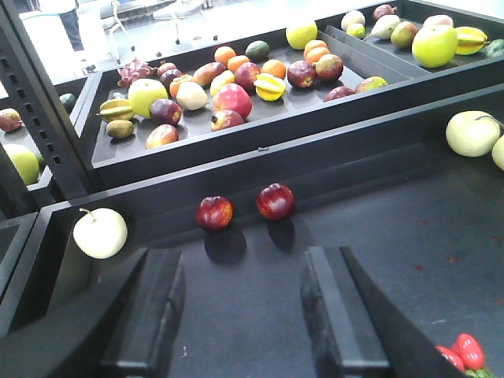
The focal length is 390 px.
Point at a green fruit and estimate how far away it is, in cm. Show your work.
Location: (257, 50)
Opposite edges: (246, 50), (269, 50)
Span in the image = 269 - 246 = 23 px
Real span: about 8.4 cm
Distance from the camera = focal length * real span / span in the image = 390 * 8.4 / 23 = 142.4 cm
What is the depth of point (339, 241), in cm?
60.6
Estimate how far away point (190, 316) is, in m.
0.54
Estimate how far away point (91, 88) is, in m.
1.26
